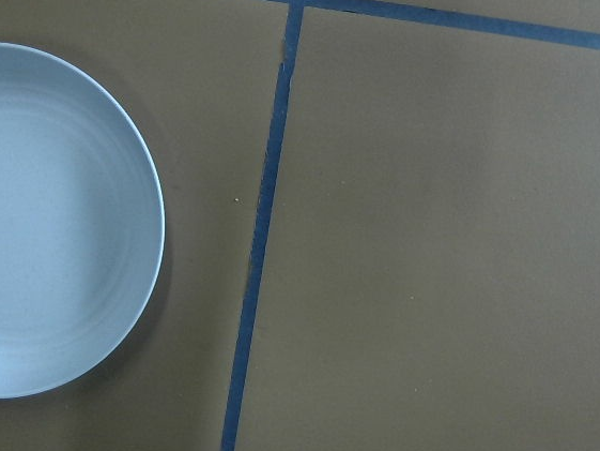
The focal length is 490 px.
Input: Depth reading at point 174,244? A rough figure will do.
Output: 340 millimeters.
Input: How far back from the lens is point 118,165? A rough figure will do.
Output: 329 millimeters.
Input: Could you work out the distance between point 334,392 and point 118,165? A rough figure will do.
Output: 214 millimeters.
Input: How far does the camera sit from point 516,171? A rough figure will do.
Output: 338 millimeters.
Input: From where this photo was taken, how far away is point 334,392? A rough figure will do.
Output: 344 millimeters.
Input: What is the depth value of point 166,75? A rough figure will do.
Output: 335 millimeters.
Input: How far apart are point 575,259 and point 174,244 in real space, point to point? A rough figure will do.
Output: 275 millimeters.
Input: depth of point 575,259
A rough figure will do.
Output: 341 millimeters.
